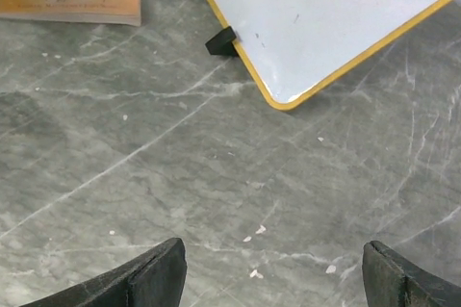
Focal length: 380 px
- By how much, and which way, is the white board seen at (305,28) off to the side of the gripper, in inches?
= 0.7 to the right
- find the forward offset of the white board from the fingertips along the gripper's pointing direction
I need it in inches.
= 10.3
